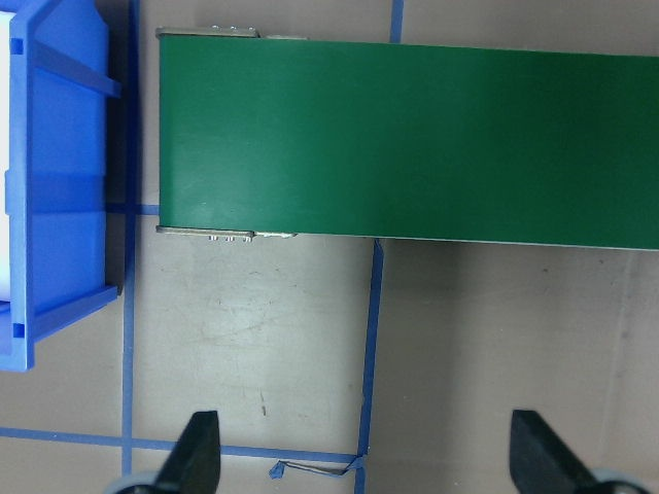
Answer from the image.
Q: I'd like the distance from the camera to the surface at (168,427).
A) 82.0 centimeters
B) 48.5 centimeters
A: B
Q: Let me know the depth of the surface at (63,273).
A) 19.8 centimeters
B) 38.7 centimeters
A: B
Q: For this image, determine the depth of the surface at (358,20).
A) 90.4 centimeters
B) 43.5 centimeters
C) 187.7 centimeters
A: B
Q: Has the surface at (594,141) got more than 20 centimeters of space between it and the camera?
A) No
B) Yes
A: B
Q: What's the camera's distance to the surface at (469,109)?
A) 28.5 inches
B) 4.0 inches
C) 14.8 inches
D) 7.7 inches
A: C
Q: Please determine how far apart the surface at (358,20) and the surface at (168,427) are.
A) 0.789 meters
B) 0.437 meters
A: B
